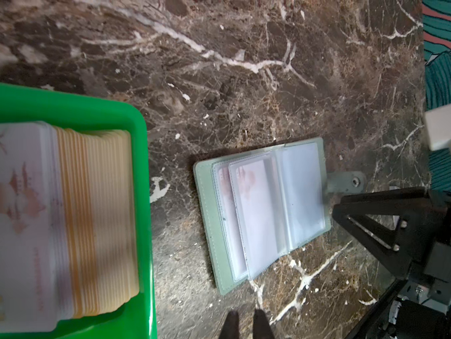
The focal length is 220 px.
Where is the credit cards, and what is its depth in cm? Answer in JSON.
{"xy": [34, 226], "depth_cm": 10.0}
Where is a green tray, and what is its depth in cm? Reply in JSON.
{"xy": [141, 194], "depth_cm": 12.1}
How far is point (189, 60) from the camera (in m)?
0.173
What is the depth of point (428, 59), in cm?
50.0
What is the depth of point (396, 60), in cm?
37.3
